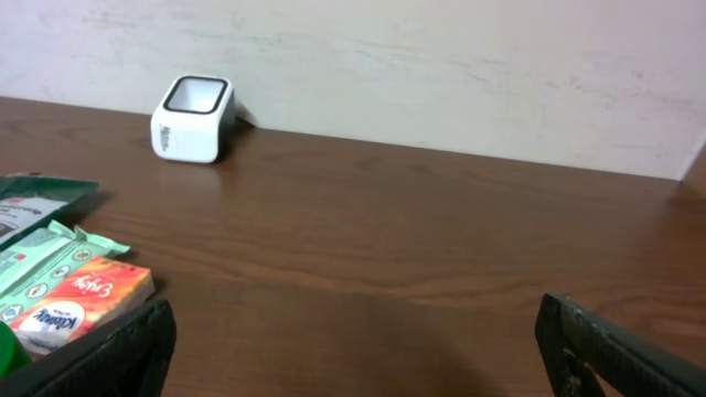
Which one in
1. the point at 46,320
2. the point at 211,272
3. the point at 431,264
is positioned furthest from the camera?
the point at 431,264

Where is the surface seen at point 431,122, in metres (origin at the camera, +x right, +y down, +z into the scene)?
(0.135, -0.121, 0.588)

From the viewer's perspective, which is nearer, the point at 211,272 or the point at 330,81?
the point at 211,272

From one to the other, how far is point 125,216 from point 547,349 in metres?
0.407

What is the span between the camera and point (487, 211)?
18.15 inches

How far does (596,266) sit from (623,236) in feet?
0.314

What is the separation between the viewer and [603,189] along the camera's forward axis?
0.555 meters

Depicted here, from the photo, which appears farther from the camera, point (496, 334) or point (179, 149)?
point (179, 149)

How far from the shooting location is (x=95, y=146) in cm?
50.3

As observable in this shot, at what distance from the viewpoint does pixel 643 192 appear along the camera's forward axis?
1.832 feet

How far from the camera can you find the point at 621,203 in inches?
20.40

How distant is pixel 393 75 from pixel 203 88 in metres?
0.282

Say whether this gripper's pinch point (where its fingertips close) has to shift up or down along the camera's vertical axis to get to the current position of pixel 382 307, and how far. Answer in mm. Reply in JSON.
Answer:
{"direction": "down", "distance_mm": 60}

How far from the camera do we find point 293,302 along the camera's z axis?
304 mm

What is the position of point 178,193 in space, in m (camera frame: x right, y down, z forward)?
(-0.203, -0.004, 0.423)

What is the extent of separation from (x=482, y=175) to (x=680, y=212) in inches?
11.11

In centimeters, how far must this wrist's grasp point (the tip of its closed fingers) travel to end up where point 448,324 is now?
23.4

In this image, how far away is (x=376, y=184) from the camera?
49.1 centimetres

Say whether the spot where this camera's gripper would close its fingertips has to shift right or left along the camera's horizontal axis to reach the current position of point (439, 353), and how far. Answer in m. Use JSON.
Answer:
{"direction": "right", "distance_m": 0.070}

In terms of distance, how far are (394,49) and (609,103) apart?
34.6 centimetres

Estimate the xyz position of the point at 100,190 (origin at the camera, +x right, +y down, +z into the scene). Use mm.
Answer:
(-289, -8, 413)

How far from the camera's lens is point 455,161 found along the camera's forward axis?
58.1cm

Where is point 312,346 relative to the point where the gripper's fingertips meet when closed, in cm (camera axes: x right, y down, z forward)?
(-2.8, 7.9, 17.5)

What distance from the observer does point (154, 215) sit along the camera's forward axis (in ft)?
1.260

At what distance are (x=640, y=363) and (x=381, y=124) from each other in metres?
0.554

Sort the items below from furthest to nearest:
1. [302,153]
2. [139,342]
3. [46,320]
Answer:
[302,153] → [46,320] → [139,342]

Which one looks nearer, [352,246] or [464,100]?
[352,246]
